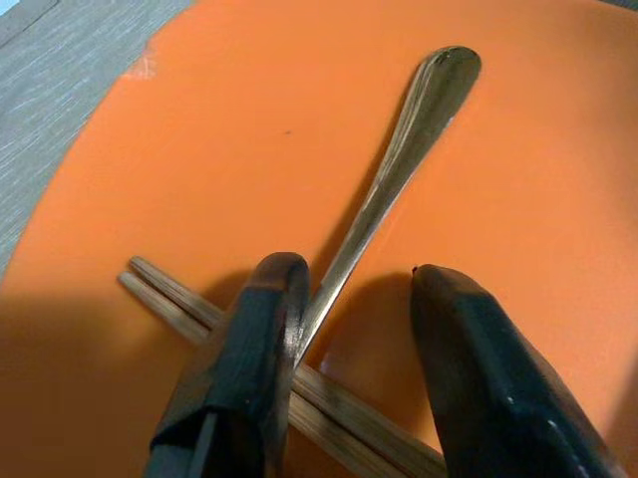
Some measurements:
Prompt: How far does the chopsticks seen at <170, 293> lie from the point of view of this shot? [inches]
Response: Around 4.5 in.

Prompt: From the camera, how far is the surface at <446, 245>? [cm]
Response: I'd estimate 10.7 cm.

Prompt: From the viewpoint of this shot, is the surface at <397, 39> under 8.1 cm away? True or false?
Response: false

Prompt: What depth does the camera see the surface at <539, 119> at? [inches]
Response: I'd estimate 4.6 in.

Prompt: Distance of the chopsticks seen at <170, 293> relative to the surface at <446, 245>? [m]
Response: Best guess: 0.077 m.

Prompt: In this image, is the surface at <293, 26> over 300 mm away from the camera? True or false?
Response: false

